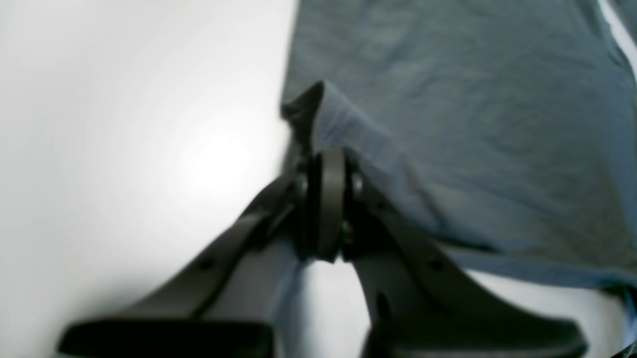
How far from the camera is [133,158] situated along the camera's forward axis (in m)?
0.127

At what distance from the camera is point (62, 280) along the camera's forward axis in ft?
0.364

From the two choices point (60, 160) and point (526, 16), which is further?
point (526, 16)

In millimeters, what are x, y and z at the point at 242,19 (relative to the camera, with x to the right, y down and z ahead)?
(-47, -95, 157)

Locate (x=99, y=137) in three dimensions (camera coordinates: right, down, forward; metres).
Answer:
(-0.102, -0.020, 0.122)

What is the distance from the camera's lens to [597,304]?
0.260 metres

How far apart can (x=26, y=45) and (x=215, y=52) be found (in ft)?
0.261

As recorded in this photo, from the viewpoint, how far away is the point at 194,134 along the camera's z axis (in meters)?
0.139

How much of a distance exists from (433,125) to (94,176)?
199 millimetres

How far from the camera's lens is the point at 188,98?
0.140 meters

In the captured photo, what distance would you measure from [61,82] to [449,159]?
0.224m

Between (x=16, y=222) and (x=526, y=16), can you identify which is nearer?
(x=16, y=222)

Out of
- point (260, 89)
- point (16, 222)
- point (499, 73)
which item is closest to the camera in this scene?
point (16, 222)

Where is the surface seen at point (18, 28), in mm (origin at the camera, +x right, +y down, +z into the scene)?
(-135, -68, 115)

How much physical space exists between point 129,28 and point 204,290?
5.71 inches

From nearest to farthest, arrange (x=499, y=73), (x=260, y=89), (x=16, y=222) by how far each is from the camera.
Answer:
1. (x=16, y=222)
2. (x=260, y=89)
3. (x=499, y=73)

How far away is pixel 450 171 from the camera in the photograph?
0.193m

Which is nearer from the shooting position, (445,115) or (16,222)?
(16,222)

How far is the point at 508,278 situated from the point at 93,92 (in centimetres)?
29.2

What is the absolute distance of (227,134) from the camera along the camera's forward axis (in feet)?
0.478

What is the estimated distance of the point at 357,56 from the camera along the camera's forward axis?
0.172 metres

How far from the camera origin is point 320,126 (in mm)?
143

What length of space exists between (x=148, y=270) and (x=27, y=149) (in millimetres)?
71
